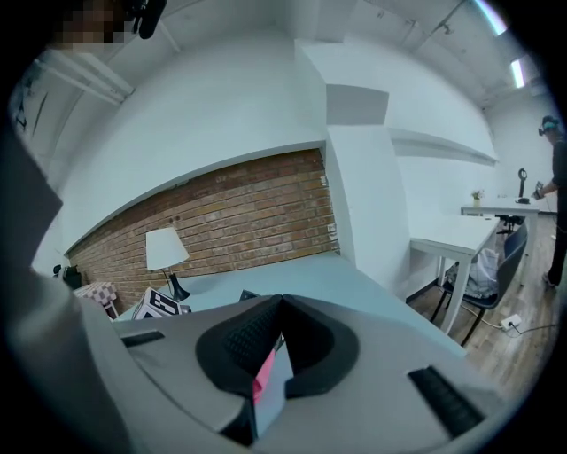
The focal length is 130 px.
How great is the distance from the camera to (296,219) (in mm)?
802

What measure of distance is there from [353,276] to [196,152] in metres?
1.003

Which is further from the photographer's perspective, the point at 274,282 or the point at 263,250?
the point at 263,250

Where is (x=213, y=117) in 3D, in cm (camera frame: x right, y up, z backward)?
(-41.5, 64.1, -60.3)

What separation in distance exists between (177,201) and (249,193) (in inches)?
20.74

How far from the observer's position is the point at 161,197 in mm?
769

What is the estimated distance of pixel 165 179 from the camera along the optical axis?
2.071 ft

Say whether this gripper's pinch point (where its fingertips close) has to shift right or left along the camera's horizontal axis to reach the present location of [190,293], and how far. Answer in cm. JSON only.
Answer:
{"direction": "left", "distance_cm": 47.6}

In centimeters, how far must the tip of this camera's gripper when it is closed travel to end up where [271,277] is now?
57.3

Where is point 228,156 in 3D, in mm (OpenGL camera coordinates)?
(-294, 370, -633)

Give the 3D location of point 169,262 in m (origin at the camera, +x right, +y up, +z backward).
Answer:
(-0.481, -0.152, -0.454)

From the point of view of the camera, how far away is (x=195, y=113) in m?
0.594

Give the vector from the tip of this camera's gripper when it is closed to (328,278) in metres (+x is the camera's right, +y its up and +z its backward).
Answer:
(0.191, -0.164, -0.406)

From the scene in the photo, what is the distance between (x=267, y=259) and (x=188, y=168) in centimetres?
71.9

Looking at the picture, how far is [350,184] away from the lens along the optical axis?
1.988 feet

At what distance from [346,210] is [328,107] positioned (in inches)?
20.58

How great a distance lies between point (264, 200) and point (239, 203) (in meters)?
0.154

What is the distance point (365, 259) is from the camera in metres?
0.634

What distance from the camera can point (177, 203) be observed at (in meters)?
0.777

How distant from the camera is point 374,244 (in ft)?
2.054

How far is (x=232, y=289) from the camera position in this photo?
57.6cm

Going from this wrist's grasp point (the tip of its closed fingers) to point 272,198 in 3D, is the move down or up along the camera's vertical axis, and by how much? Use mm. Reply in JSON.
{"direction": "up", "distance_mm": 221}

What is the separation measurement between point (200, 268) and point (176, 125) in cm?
97.1

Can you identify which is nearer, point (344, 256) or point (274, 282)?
point (274, 282)

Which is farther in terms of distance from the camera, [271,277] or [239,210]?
[239,210]
